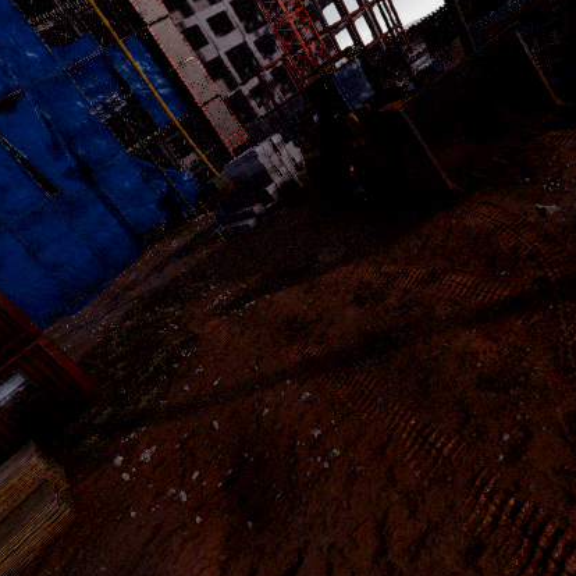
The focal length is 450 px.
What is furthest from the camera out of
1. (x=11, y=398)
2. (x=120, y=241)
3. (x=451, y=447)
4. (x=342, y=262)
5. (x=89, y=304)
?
(x=120, y=241)

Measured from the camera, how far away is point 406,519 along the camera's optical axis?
4738 millimetres

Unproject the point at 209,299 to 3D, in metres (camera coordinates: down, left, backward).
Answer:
(0.47, 2.82, -16.58)

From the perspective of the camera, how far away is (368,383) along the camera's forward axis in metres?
7.06

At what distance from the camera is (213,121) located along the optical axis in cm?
4652

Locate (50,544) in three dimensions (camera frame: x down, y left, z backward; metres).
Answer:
(4.77, 4.36, -8.45)

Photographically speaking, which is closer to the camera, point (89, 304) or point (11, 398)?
point (11, 398)

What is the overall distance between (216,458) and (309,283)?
558 centimetres

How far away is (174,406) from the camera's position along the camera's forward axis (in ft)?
35.0

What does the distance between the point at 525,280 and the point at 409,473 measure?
375 cm

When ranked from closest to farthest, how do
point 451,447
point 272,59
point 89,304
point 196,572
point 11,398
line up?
point 451,447
point 196,572
point 11,398
point 89,304
point 272,59

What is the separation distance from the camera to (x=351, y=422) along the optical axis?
6568 mm

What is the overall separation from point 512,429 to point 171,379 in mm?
9352

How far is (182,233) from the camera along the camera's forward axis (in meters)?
37.3

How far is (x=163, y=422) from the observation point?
10291mm

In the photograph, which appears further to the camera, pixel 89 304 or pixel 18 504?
pixel 89 304

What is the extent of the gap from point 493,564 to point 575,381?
2.27m

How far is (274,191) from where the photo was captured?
23665 millimetres

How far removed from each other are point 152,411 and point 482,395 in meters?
8.25

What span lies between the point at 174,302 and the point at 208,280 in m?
1.80

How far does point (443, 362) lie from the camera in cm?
629

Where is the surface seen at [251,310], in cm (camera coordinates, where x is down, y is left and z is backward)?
(68, 101, -1281)

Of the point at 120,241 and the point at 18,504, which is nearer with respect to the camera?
the point at 18,504
